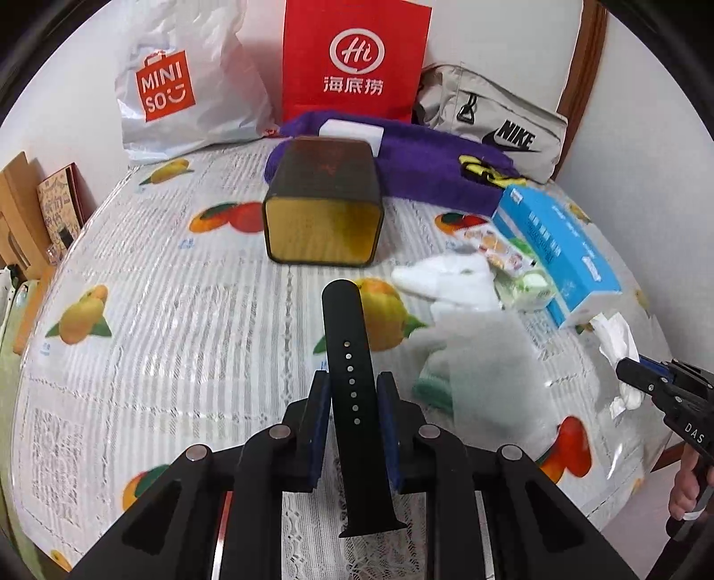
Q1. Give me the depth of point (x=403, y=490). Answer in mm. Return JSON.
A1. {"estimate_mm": 66}

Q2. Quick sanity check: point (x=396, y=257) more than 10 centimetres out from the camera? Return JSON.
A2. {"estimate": true}

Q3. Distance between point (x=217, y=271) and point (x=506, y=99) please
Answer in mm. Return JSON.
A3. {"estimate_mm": 553}

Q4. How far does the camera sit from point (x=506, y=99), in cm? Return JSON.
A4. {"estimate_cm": 33.6}

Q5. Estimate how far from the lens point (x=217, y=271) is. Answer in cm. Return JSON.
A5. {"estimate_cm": 19.4}

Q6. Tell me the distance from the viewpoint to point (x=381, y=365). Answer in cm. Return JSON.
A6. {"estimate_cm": 16.5}

